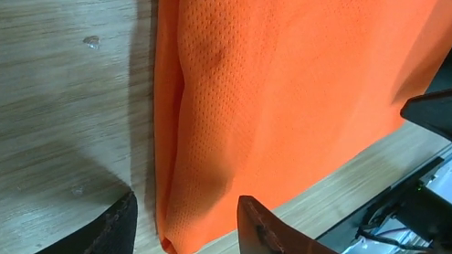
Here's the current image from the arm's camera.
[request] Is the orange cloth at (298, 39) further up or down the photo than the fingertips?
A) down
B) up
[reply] B
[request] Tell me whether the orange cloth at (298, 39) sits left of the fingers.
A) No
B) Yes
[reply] A
